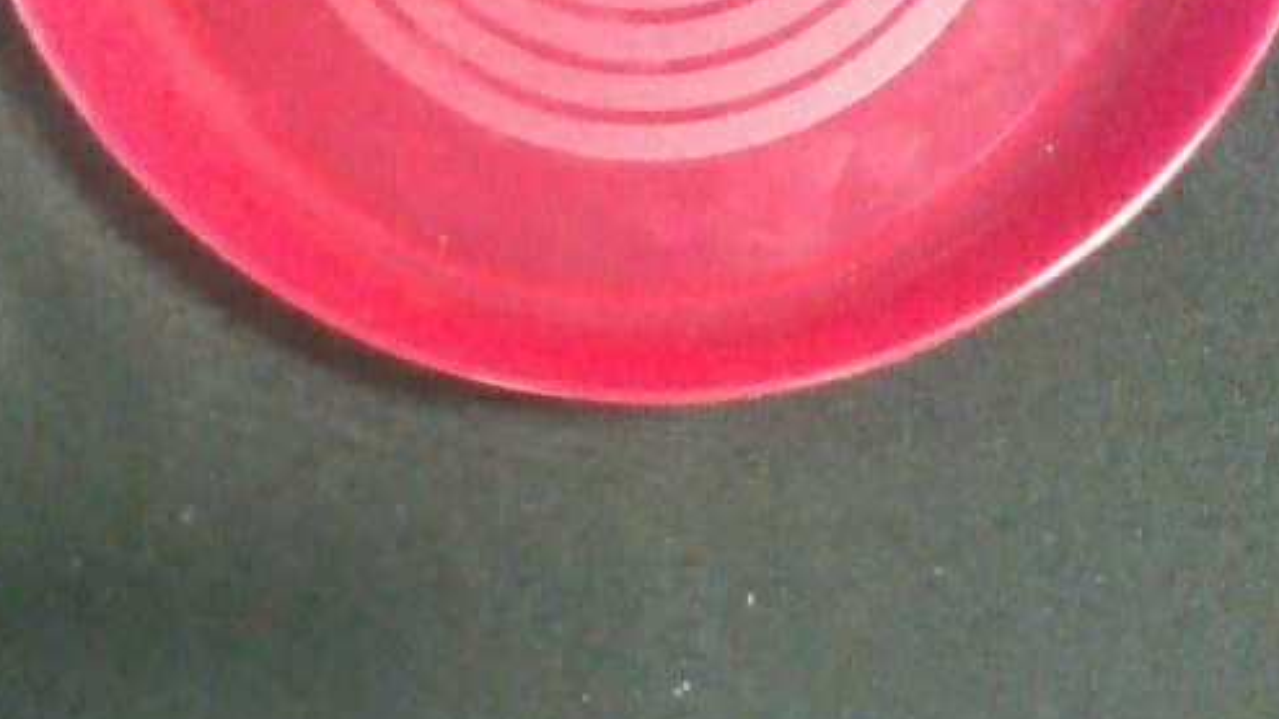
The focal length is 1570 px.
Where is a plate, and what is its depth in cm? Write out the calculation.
Position in the image: (640, 169)
Opposite edges: (104, 143), (1200, 143)
Apparent span = 1200 - 104 = 1096 px
Physical span ≈ 14.6 cm
Depth = focal length * physical span / apparent span = 1570 * 14.6 / 1096 = 20.9 cm
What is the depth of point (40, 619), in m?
0.23
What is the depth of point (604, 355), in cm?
21.6
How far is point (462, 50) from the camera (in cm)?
22.5
